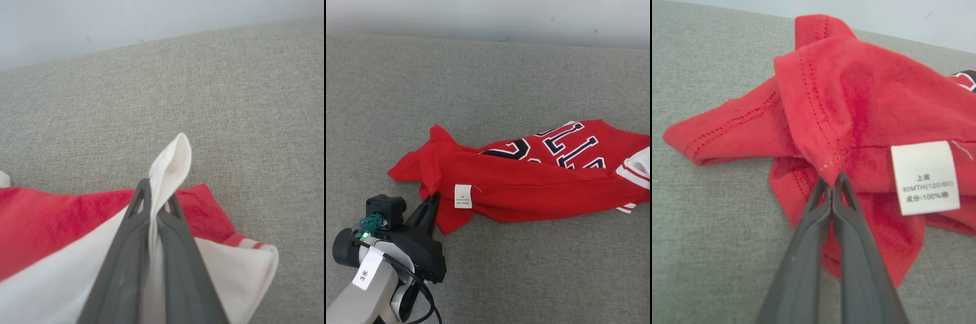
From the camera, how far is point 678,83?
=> Roughly 150 millimeters.
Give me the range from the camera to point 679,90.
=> Roughly 146 millimeters.
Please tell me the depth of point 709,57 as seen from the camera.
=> Roughly 171 millimeters.
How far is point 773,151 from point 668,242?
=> Roughly 60 millimeters.
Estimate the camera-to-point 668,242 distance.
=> Roughly 98 millimeters.
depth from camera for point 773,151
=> Roughly 109 millimeters.
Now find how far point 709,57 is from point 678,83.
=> Roughly 37 millimeters.
